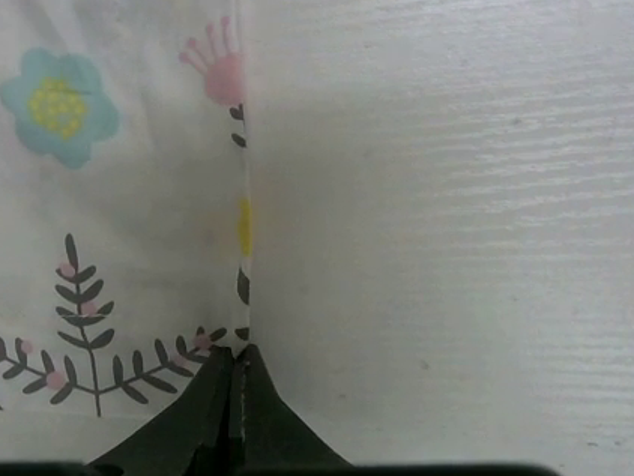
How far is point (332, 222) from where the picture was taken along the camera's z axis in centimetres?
13.7

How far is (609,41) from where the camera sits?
0.124m

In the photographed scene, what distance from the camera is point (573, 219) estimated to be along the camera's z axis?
0.132 meters

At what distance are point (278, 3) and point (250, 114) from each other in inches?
0.91

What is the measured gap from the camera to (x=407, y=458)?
5.90 inches

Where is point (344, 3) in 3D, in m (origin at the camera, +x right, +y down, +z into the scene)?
(0.005, -0.047, 0.126)

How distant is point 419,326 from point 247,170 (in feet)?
0.177

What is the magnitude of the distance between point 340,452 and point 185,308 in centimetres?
5.5

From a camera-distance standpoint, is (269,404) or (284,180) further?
(284,180)

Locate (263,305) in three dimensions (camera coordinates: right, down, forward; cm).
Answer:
(-1.3, 1.6, 14.2)

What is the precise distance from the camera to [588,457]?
146mm

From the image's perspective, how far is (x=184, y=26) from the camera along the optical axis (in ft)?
0.423

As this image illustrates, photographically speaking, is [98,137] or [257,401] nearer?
[257,401]

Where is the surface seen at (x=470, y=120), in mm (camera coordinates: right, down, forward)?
(32, -24, 129)

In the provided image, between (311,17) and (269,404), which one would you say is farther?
(311,17)

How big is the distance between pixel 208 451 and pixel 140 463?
1.0cm

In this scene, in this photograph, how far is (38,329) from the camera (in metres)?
0.149

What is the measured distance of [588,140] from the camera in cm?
12.8

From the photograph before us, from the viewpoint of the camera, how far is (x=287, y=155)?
134 millimetres

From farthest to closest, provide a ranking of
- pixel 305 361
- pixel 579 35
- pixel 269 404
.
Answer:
pixel 305 361 > pixel 579 35 > pixel 269 404

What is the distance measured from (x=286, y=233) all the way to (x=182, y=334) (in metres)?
0.038

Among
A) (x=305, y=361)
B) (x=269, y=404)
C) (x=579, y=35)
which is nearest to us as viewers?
(x=269, y=404)

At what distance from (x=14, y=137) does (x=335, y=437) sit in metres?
0.108
